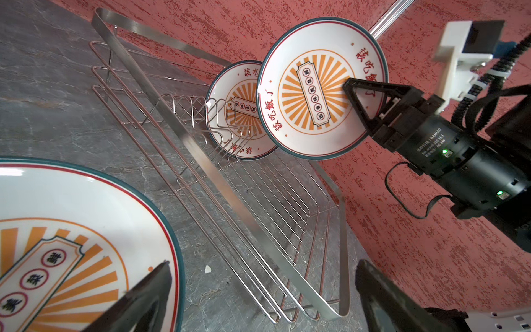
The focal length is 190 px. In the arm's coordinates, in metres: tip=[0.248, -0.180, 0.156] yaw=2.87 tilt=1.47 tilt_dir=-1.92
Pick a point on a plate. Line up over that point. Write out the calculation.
Plate: pixel (327, 51)
Where the gripper would land: below the picture
Offset right in the picture ≈ 0.022 m
Offset up in the picture ≈ 0.251 m
Picture right, in the arm's axes = (cos(yaw), sin(yaw)) = (cos(2.87), sin(2.87)) = (-0.963, 0.268)
Picture up, in the arm's axes = (-sin(yaw), cos(yaw)) = (-0.268, -0.963)
Move = offset right × picture right + offset up × picture up = 0.022 × (-0.963, 0.268) + 0.251 × (-0.268, -0.963) = (-0.088, -0.236) m
New position = tip + move = (0.248, -0.180) + (-0.088, -0.236) = (0.160, -0.416) m
Length of the move = √((-0.088)² + (-0.236)²) = 0.252 m
Lined up to begin with (within 0.02 m)? 0.252 ≥ 0.02, so no
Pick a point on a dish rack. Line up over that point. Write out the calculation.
Dish rack: pixel (262, 208)
Where the gripper would land: below the picture
Offset right in the picture ≈ 0.122 m
Offset up in the picture ≈ 0.219 m
Picture right, in the arm's axes = (cos(yaw), sin(yaw)) = (cos(2.87), sin(2.87)) = (-0.963, 0.268)
Picture up, in the arm's axes = (-sin(yaw), cos(yaw)) = (-0.268, -0.963)
Move = offset right × picture right + offset up × picture up = 0.122 × (-0.963, 0.268) + 0.219 × (-0.268, -0.963) = (-0.176, -0.178) m
New position = tip + move = (0.248, -0.180) + (-0.176, -0.178) = (0.072, -0.358) m
Length of the move = √((-0.176)² + (-0.178)²) = 0.250 m
Lined up to begin with (within 0.02 m)? 0.250 ≥ 0.02, so no
